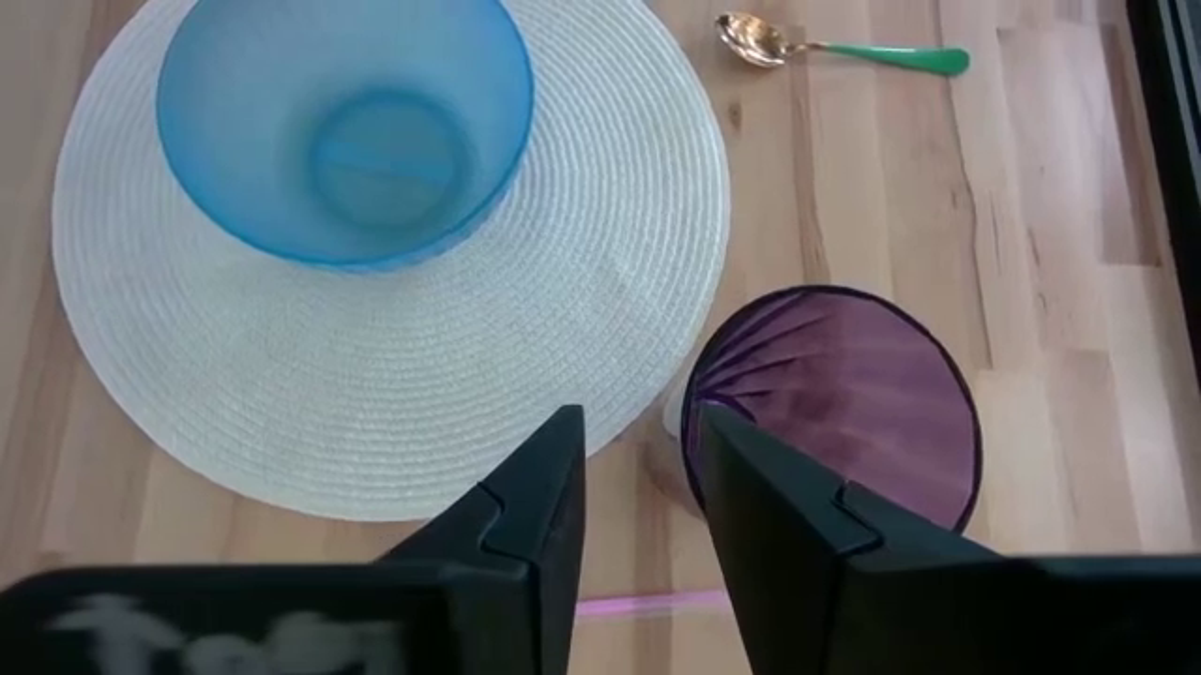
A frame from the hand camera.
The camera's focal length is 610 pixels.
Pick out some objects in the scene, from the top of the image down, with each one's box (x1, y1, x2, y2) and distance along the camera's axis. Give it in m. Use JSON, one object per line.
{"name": "white round placemat", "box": [53, 0, 728, 519], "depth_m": 0.317}
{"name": "blue plastic bowl", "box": [156, 0, 533, 270], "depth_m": 0.347}
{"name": "spoon with green handle", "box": [717, 13, 970, 77], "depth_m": 0.373}
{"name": "purple glass cup", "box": [679, 287, 981, 531], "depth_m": 0.198}
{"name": "pink straw", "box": [576, 591, 730, 617], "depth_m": 0.308}

